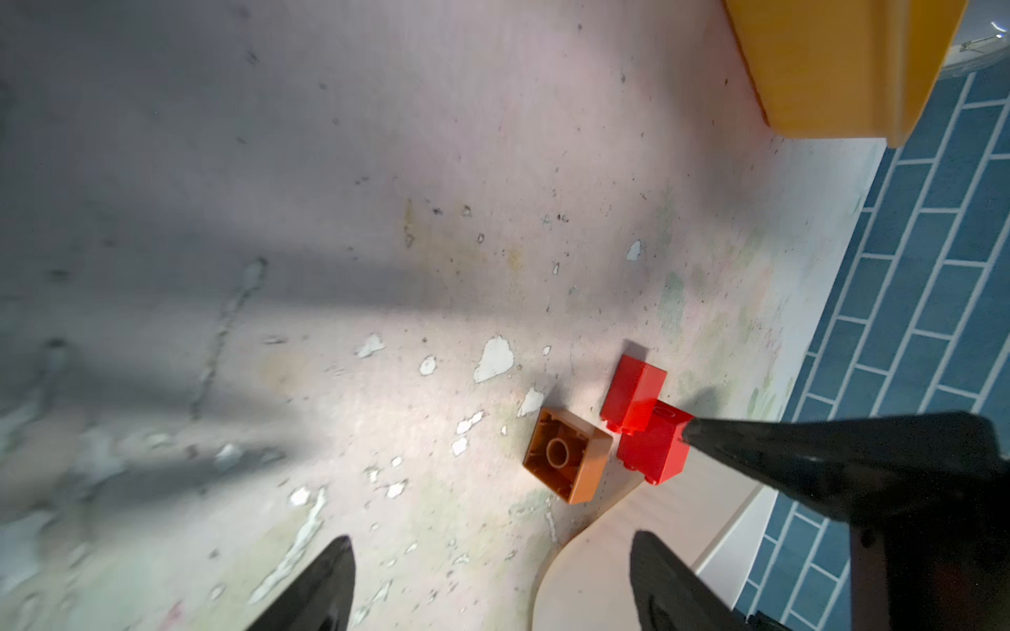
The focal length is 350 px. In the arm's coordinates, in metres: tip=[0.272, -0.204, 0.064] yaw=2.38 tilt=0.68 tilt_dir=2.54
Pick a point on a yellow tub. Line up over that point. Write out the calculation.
Yellow tub: pixel (843, 62)
Where the gripper would land: (409, 441)
Gap right in the picture: about 0.204 m
Gap up in the picture: about 0.132 m
Picture right, in the arm's axes = (cos(yaw), sin(yaw)) = (cos(2.38), sin(2.38)) = (-0.724, 0.690)
Picture up, in the arm's axes = (-sin(yaw), cos(yaw)) = (-0.690, -0.724)
Move = gap right * picture right + gap up * picture up = 0.204 * (-0.724, 0.690) + 0.132 * (-0.690, -0.724) = (-0.239, 0.045) m
New position = tip + move = (0.272, -0.204) + (-0.239, 0.045) = (0.033, -0.159) m
Length of the move = sqrt((-0.239)^2 + 0.045^2) = 0.243 m
Lined up already (within 0.02 m)? 0.243 >= 0.02, so no
